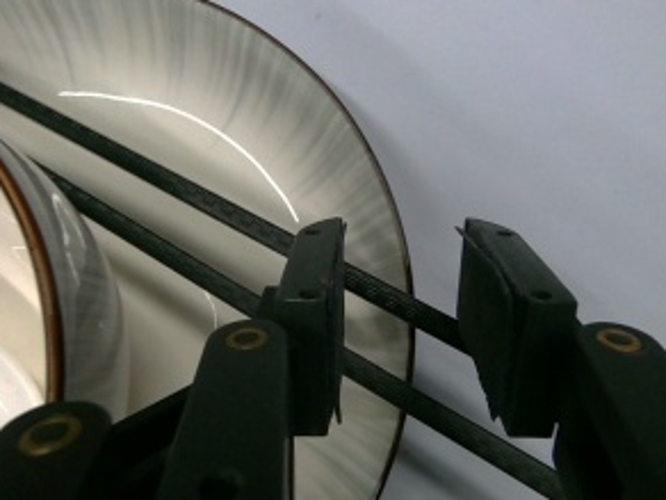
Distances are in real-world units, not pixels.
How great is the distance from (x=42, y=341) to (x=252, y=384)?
85mm

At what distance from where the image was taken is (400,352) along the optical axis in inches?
4.62

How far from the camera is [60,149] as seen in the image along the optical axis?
144mm

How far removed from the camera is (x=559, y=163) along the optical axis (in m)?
0.153

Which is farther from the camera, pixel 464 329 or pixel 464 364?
pixel 464 364

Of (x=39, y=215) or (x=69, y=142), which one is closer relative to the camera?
(x=39, y=215)

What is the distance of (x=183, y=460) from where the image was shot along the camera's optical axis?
0.169 ft

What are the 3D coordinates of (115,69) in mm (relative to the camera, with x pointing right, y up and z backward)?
(-62, 51, -143)

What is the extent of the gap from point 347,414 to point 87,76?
0.387 ft

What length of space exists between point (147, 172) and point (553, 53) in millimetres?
134

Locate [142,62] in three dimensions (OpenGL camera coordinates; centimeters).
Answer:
(-5.3, 5.3, -14.1)

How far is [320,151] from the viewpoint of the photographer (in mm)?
129

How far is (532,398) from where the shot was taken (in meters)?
0.076

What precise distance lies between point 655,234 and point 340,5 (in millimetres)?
125

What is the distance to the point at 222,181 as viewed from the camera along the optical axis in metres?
0.142

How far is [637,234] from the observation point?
0.489 feet

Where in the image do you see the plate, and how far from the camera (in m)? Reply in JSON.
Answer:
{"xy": [217, 106], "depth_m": 0.140}

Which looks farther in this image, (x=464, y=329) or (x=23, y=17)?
(x=23, y=17)
